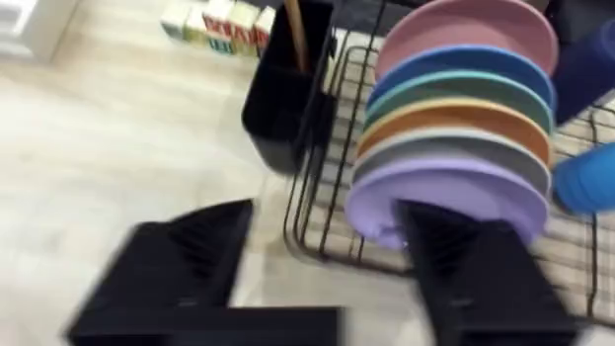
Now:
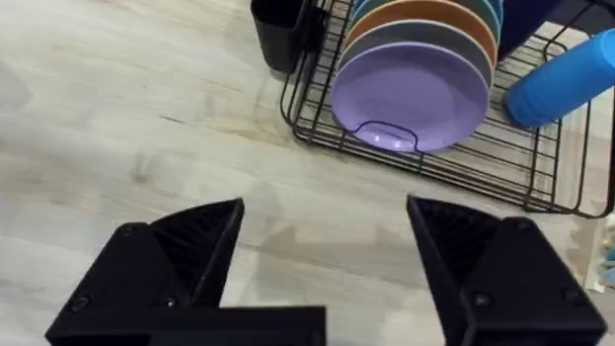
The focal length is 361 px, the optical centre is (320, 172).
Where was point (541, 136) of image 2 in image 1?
[599, 226]
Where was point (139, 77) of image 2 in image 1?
[118, 186]
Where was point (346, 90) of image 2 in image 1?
[363, 199]
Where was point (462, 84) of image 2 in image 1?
[511, 196]
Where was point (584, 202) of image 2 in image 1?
out of view
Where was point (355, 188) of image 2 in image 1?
[380, 308]
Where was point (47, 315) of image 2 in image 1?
out of view
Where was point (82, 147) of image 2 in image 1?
[49, 279]
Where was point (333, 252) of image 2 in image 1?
out of view
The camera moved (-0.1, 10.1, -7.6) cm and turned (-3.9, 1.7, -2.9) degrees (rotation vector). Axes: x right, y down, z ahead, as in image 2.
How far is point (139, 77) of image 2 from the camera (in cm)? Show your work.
Match in image 1: (118, 186)
Lens distortion: small
With the camera's turn undone = (118, 186) rotated by (3.9, -1.7, 2.9) degrees = (104, 151)
Parallax in y = 151 - 77 = 74 px
Pixels from centre = 151 - 172 = -21 px
Depth = (focal length × move down - pixels from centre × move ahead) / parallax = (361 × 10.1 - (-21) × (-7.6)) / 74 = (3646.1 - 159.6) / 74 = 3486.5 / 74 = 47.1 cm
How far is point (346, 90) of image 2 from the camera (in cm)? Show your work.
Match in image 1: (363, 199)
Lens distortion: small
With the camera's turn undone = (363, 199) rotated by (3.9, -1.7, 2.9) degrees = (351, 176)
Parallax in y = 176 - 90 = 86 px
Pixels from centre = 176 - 172 = 4 px
Depth = (focal length × move down - pixels from centre × move ahead) / parallax = (361 × 10.1 - 4 × (-7.6)) / 86 = (3646.1 - (-30.4)) / 86 = 3676.5 / 86 = 42.8 cm
